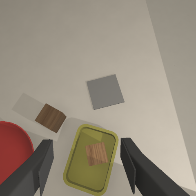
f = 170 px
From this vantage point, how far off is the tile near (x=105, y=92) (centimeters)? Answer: about 47.6 cm
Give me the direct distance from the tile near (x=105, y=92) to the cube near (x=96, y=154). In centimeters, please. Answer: about 17.1 cm
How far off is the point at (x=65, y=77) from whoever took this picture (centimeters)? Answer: about 49.8 cm
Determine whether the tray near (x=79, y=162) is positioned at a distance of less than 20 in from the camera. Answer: yep
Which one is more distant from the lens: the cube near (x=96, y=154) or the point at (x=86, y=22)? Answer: the point at (x=86, y=22)
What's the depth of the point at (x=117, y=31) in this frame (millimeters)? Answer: about 545 mm
